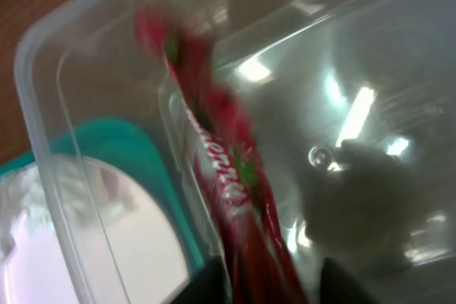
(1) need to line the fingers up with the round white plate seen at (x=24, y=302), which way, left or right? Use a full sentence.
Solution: To grasp the round white plate, the jaws have to slide left.
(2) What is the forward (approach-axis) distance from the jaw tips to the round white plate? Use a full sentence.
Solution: In the pointing direction, the distance still to close between the jaws and the round white plate is 110 mm.
